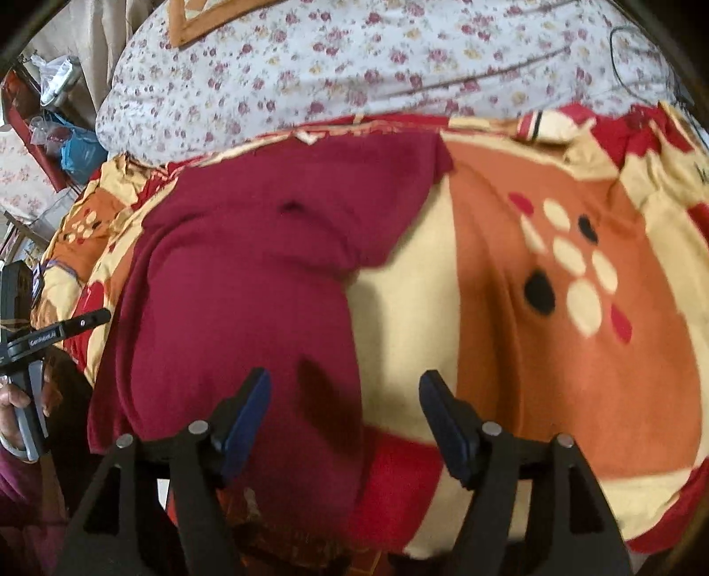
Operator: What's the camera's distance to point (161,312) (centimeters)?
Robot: around 22.5cm
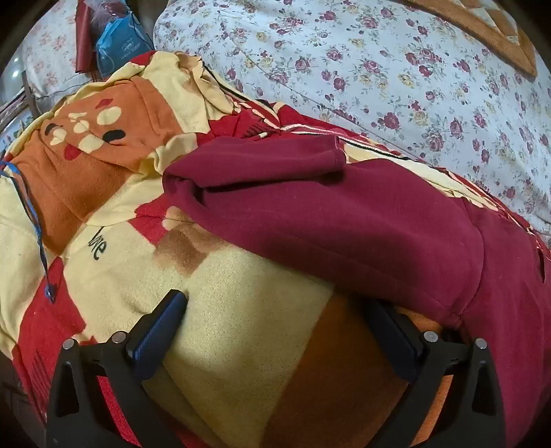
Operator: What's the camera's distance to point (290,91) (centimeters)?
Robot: around 28.8cm
